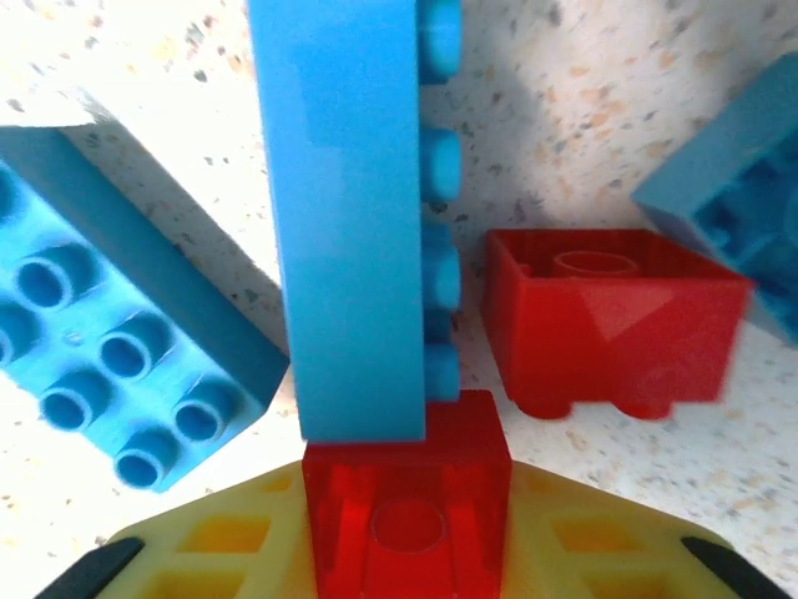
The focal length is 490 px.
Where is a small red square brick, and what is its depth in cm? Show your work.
Pixel: (405, 512)
Edge pixels: (306, 494), (508, 494)
Size in pixels = 508 - 306 = 202 px
True size ≈ 3.1 cm
Depth = focal length * true size / size in pixels = 490 * 3.1 / 202 = 7.5 cm
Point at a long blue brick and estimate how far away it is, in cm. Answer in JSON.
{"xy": [349, 212], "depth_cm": 6.2}
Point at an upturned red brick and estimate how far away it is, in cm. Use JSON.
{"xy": [605, 312], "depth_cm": 6.7}
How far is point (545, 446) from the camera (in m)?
0.111
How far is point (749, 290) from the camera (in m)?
0.065
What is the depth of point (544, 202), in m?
0.092
